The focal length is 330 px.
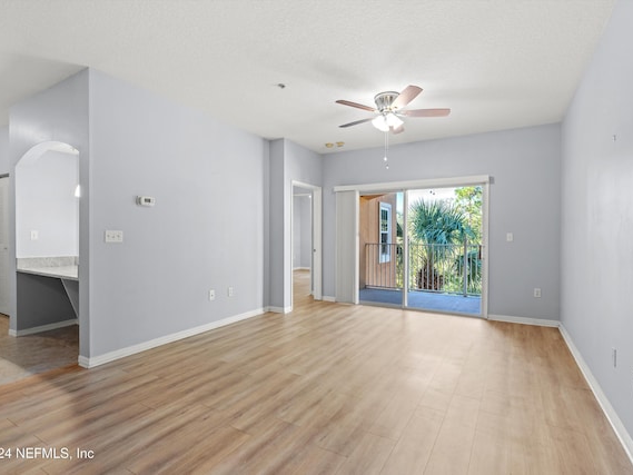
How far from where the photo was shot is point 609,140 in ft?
7.45

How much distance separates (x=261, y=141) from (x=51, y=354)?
3757 mm

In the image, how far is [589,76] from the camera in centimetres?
287

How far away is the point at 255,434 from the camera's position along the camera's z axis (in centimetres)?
209

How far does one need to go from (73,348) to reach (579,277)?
5.26 meters

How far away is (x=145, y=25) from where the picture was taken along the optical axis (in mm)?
2513

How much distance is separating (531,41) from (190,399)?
12.6 ft

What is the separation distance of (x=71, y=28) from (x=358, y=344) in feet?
12.5

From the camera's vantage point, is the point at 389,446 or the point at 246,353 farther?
the point at 246,353

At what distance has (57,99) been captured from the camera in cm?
348

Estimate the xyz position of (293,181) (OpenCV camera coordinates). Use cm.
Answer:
(-38, -93, 559)

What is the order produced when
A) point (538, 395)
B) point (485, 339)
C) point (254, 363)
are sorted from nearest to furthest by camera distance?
point (538, 395), point (254, 363), point (485, 339)

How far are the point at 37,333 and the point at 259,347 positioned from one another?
9.56 ft

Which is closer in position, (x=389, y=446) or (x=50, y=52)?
(x=389, y=446)

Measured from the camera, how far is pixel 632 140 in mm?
1855

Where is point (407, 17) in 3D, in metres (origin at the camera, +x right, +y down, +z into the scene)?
(0.65, -1.55, 2.33)

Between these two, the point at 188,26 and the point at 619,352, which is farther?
the point at 188,26

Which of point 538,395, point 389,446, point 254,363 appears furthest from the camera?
point 254,363

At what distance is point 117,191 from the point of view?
338 cm

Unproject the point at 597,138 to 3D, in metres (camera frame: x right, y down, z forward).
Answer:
(2.21, -0.78, 2.54)

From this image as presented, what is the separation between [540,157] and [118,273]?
17.7 ft

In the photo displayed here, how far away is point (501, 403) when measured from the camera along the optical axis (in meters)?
2.41

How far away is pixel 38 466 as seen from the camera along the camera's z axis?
182 centimetres
